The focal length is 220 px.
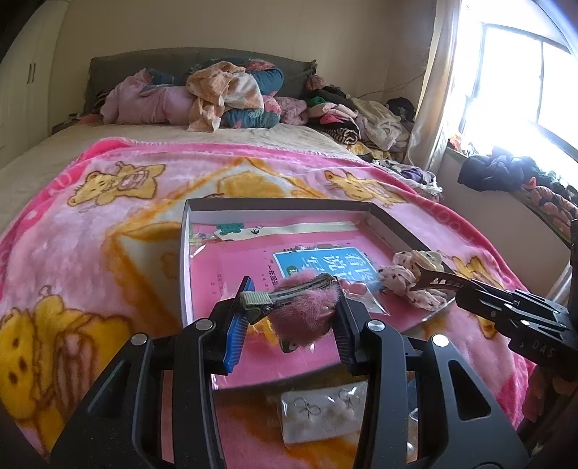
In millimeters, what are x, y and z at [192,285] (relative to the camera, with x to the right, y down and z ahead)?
(-91, 53, 192)

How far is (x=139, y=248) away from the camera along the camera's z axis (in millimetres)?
210

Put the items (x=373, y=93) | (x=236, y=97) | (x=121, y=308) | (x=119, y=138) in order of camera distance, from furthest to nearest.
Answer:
(x=373, y=93) → (x=236, y=97) → (x=119, y=138) → (x=121, y=308)

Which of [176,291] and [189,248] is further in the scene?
[189,248]

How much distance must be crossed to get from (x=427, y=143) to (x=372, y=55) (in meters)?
1.31

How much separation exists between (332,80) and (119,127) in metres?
2.02

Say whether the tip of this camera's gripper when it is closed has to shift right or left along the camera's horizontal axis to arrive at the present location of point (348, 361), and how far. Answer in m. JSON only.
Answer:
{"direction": "right", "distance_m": 0.021}

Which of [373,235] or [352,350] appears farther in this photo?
[373,235]

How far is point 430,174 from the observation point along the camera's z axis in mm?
1386

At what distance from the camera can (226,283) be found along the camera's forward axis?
20.4cm

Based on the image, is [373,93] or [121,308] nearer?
[121,308]

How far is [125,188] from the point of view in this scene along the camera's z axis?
1.031ft

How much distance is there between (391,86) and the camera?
6.131ft

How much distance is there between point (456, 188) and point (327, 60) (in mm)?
1742

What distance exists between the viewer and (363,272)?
0.848ft

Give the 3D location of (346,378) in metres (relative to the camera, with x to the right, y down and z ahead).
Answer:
(0.045, 0.114, 0.139)

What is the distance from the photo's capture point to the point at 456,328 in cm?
19.5

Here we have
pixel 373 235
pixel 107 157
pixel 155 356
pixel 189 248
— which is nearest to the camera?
pixel 155 356

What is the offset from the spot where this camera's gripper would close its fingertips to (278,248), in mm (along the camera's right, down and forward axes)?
(-11, -13, 135)

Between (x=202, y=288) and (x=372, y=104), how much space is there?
81.07 inches

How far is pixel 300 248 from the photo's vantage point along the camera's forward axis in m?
0.27

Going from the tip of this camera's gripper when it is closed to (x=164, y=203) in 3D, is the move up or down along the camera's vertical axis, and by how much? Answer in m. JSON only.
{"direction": "up", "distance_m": 0.076}

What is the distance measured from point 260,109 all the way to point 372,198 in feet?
2.75

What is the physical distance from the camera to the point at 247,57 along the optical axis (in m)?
1.51

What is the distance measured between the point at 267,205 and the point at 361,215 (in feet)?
0.56

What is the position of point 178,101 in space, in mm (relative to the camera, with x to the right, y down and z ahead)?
(-552, -646, 881)

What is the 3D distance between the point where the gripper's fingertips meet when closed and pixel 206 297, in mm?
96
